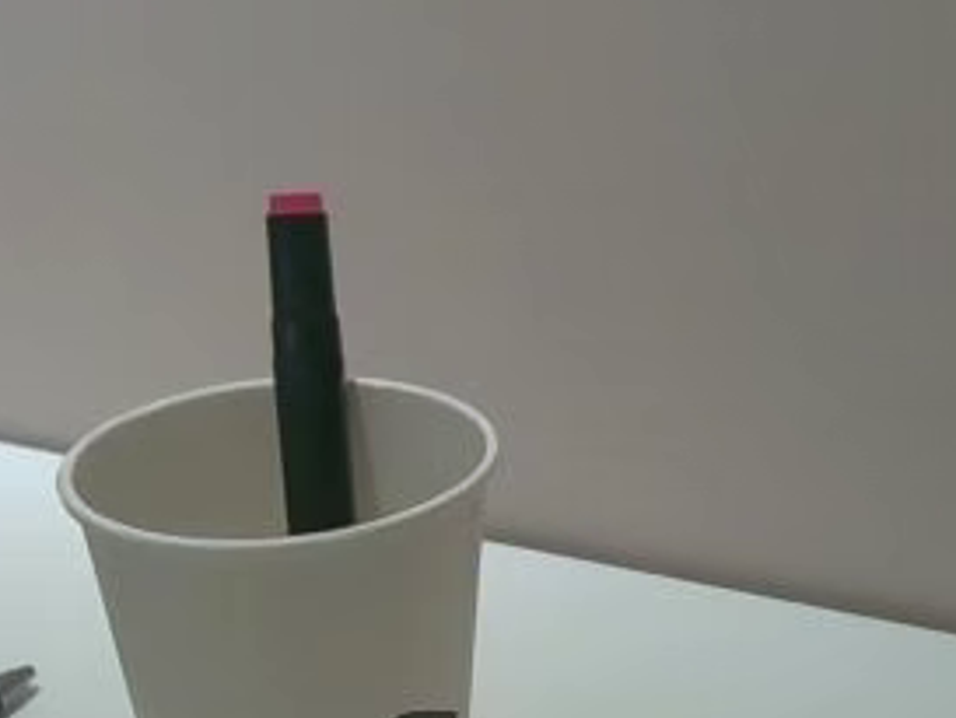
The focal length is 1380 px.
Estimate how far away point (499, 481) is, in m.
0.497
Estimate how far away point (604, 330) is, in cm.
45.8
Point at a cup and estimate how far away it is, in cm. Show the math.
Position in the image: (278, 653)
Edge pixels: (132, 688), (473, 581)
Size in the image = √((473 - 132)² + (688 - 581)²) = 357 px
Actual size ≈ 7.1 cm
Depth = focal length × actual size / size in the image = 1380 × 7.1 / 357 = 27.4 cm
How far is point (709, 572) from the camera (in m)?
0.480
